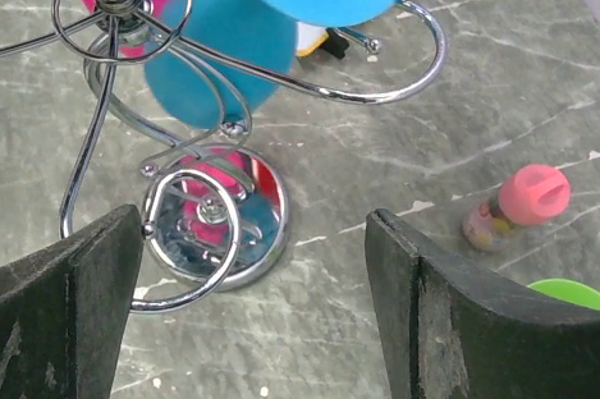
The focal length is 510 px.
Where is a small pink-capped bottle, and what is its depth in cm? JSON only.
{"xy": [535, 195], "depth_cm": 36.5}
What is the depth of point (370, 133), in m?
0.530
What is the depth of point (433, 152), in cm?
52.0
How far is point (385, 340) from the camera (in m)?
0.125
